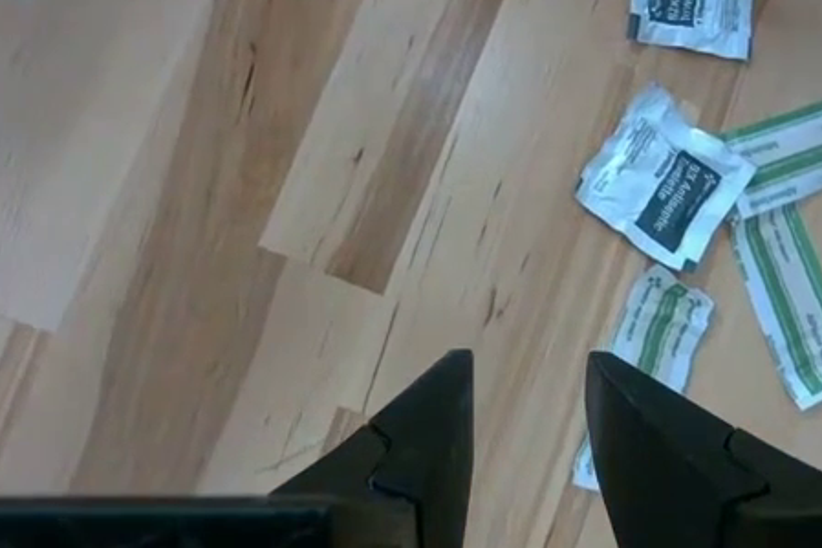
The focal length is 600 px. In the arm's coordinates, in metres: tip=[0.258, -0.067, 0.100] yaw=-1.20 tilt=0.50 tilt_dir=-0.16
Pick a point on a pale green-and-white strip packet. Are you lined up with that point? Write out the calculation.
Pale green-and-white strip packet: pixel (821, 361)
Where the gripper would land: (428, 359)
Error right in the picture ≈ 0.161 m
Error up in the picture ≈ -0.003 m
Picture right, in the arm's axes = (cos(yaw), sin(yaw)) = (cos(-1.20), sin(-1.20)) = (0.362, -0.932)
Picture up, in the arm's axes = (-sin(yaw), cos(yaw)) = (0.932, 0.362)
Move = error right × picture right + error up × picture up = 0.161 × (0.362, -0.932) + (-0.003) × (0.932, 0.362) = (0.055, -0.151) m
New position = tip + move = (0.258, -0.067) + (0.055, -0.151) = (0.313, -0.218) m
Distance to move = √(0.055² + (-0.151)²) = 0.161 m
Lined up (within 0.02 m)? 0.161 ≥ 0.02, so no
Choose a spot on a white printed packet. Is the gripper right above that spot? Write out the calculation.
White printed packet: pixel (665, 176)
Where the gripper would land: (428, 359)
Error right in the picture ≈ 0.088 m
Error up in the picture ≈ 0.068 m
Picture right, in the arm's axes = (cos(yaw), sin(yaw)) = (cos(-1.20), sin(-1.20)) = (0.362, -0.932)
Picture up, in the arm's axes = (-sin(yaw), cos(yaw)) = (0.932, 0.362)
Move = error right × picture right + error up × picture up = 0.088 × (0.362, -0.932) + 0.068 × (0.932, 0.362) = (0.095, -0.057) m
New position = tip + move = (0.258, -0.067) + (0.095, -0.057) = (0.353, -0.124) m
Distance to move = √(0.095² + (-0.057)²) = 0.111 m
Lined up (within 0.02 m)? 0.111 ≥ 0.02, so no
